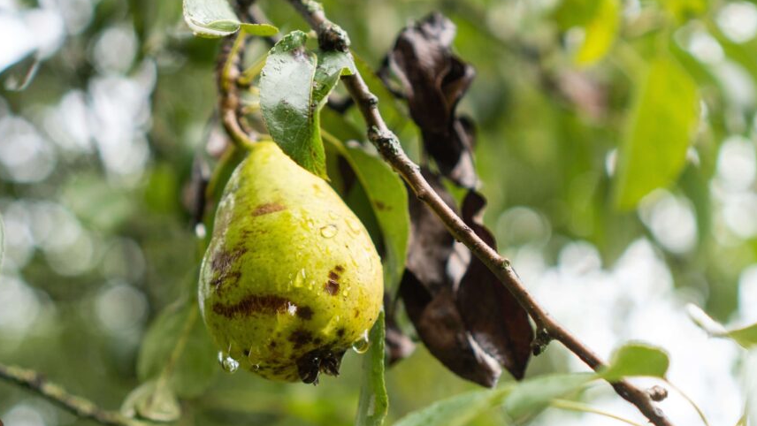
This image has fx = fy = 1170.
Report the depth difference of the curled dry leaf at pixel (432, 252) with respect to the pear at pixel (286, 271).
Answer:
Approximately 7.1 cm
What's the camera's distance to the point at (664, 137)?
Answer:
Approximately 56.1 cm
Say how much deeper the tree branch at pixel (115, 419) sits than the dark blemish on fruit at pixel (253, 306).
Answer:
Approximately 16.6 cm
depth of the point at (200, 51) relative to the point at (261, 261), how much more
Answer:
Approximately 26.2 cm
How far away from the viewer does the point at (355, 297) sit?
Answer:
Approximately 32.0 cm
Using depth, how far is the dark blemish on fruit at pixel (253, 306) from the curled dry leaf at pixel (432, 252)?
Answer:
Approximately 8.8 cm
